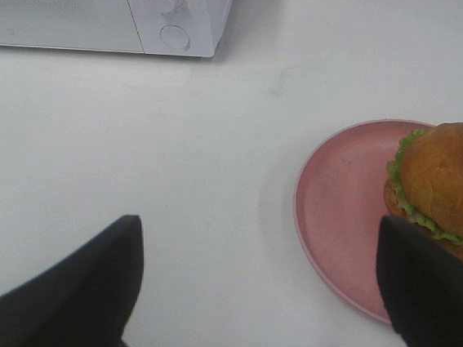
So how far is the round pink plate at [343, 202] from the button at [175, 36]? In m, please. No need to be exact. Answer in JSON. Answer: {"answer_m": 0.29}
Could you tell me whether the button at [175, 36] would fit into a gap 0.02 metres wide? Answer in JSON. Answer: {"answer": false}
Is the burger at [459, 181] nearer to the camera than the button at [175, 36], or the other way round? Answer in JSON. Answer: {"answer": "burger"}
